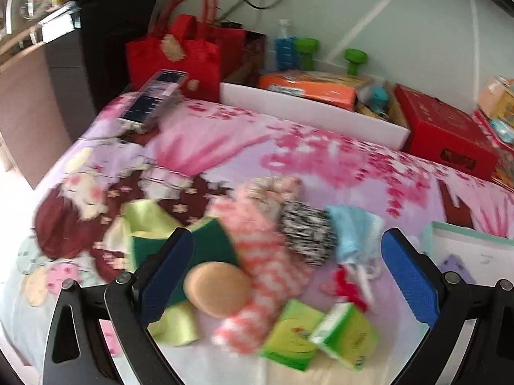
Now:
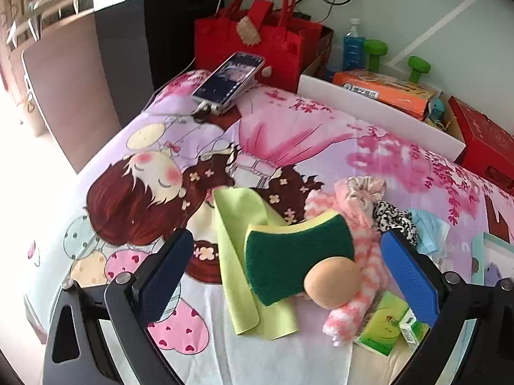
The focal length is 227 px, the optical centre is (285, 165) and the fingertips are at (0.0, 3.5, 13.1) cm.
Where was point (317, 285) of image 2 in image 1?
[194, 292]
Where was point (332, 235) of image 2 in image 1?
[206, 239]
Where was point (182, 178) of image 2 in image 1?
[104, 196]
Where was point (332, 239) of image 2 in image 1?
[206, 243]
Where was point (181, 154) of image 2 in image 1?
[103, 173]
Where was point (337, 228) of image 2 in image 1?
[212, 232]
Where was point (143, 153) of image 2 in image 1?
[73, 176]
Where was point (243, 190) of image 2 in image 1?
[149, 201]
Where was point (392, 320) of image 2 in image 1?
[301, 333]
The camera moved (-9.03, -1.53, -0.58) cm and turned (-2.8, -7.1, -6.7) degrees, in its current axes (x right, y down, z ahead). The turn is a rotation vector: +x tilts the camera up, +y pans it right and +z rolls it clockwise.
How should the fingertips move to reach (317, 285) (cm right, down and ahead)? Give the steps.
Same point in image 1: (194, 292)
Lens distortion: too large to triangulate
Depth by eye ~ 17.1 cm
Right of the camera ~ 2.6 cm
Down from the camera ~ 10.1 cm
Offset = (right, down, depth) - fingertips = (2.6, 10.1, 17.1) - (0.0, 3.5, 13.1) = (2.6, 6.6, 4.0) cm
Between the fingers? no
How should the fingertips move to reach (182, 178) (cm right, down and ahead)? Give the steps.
Same point in image 1: (104, 196)
Lens distortion: too large to triangulate
Depth by eye ~ 27.6 cm
Right of the camera ~ -13.6 cm
Down from the camera ~ 1.6 cm
Offset = (right, down, depth) - fingertips = (-13.6, 1.6, 27.6) - (0.0, 3.5, 13.1) = (-13.6, -1.9, 14.5) cm
Between the fingers? no
